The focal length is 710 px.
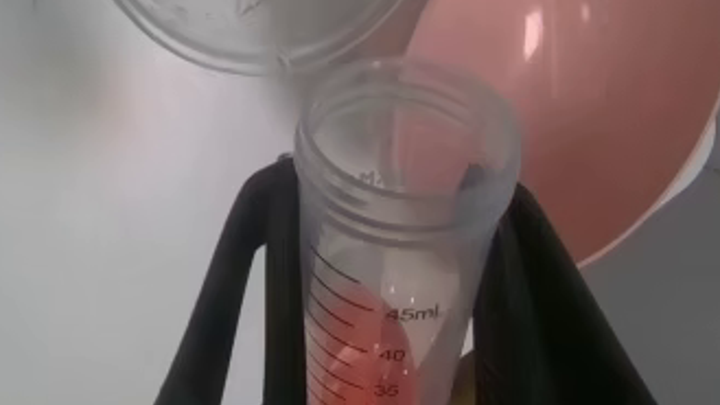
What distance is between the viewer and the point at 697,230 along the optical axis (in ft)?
1.573

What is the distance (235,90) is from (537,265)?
7.35 inches

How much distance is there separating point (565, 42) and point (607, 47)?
17 millimetres

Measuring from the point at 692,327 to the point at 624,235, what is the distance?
0.846ft

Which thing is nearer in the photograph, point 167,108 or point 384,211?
point 384,211

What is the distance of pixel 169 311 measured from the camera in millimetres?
293

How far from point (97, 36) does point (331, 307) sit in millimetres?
162

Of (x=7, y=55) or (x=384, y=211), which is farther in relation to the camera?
(x=7, y=55)

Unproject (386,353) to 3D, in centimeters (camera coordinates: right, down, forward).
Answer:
(0.4, 2.5, 11.7)

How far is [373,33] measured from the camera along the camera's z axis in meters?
0.284

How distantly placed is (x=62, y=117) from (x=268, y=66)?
7.6 centimetres

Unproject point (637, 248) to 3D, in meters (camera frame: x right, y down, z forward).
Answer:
(0.201, 0.034, 0.526)

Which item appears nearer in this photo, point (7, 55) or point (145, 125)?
point (7, 55)

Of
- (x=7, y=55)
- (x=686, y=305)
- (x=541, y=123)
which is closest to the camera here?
(x=7, y=55)

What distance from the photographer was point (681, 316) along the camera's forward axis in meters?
0.512

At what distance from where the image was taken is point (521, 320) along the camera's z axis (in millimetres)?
94

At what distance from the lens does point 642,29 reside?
292mm

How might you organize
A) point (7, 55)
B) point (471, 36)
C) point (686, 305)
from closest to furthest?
point (7, 55) < point (471, 36) < point (686, 305)

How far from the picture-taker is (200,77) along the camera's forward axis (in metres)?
0.257

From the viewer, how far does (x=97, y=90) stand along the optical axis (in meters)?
0.241

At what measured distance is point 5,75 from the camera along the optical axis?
225 millimetres

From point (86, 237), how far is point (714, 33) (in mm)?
248

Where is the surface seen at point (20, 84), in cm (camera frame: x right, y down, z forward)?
(-11.1, -3.9, 22.8)
